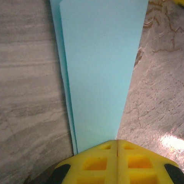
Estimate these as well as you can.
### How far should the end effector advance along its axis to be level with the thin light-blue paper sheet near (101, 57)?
0.2 inches.

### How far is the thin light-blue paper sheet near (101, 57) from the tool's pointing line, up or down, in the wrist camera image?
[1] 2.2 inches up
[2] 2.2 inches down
1

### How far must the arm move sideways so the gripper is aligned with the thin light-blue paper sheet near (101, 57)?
0.3 inches left.

